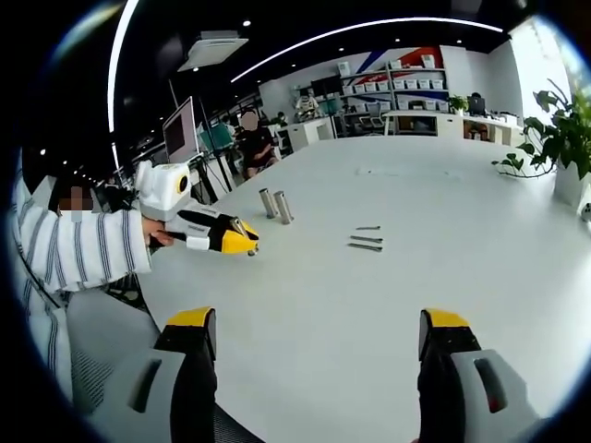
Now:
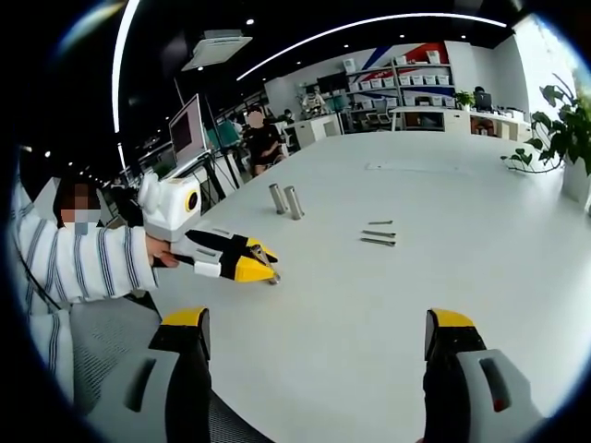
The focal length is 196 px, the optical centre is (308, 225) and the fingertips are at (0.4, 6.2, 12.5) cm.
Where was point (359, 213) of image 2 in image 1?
[348, 219]
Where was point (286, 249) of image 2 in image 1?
[277, 251]
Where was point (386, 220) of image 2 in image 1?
[374, 225]
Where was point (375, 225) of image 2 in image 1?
[363, 230]
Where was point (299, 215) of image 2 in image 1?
[289, 220]
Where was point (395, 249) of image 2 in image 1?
[383, 254]
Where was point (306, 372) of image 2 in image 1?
[297, 372]
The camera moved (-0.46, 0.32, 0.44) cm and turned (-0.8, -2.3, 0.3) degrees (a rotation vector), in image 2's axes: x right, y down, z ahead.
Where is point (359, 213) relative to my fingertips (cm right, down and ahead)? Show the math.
Match in image 1: (348, 219)
Lens distortion: small
Without the rotation = (348, 219) rotated by (0.8, 2.3, -0.3) degrees = (356, 216)
Shift in x = 356 − 359 = -3 px, too small to triangulate
Depth by eye ≈ 34.4 cm
Right of the camera ≈ 9.2 cm
Down from the camera ≈ -2.2 cm
From the fingertips = (right, down, depth) − fingertips = (9.2, -2.2, 34.4) − (0.4, 6.2, 12.5) = (8.8, -8.4, 21.9) cm
If I closed now, would that point be between the fingertips? no
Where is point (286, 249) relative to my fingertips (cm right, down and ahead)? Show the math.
Match in image 1: (277, 251)
Lens distortion: small
Without the rotation = (277, 251) rotated by (0.8, 2.3, -0.3) degrees = (285, 248)
Shift in x = 285 − 286 = -1 px, too small to triangulate
Depth by eye ≈ 31.5 cm
Right of the camera = (x − centre x) × depth / focal length = (286 − 308) × 31.5 / 196 = -3.5 cm
Down from the camera = (y − centre y) × depth / focal length = (249 − 225) × 31.5 / 196 = 3.9 cm
From the fingertips = (right, down, depth) − fingertips = (-3.5, 3.9, 31.5) − (0.4, 6.2, 12.5) = (-3.9, -2.3, 19.0) cm
If I closed now, would that point be between the fingertips? no
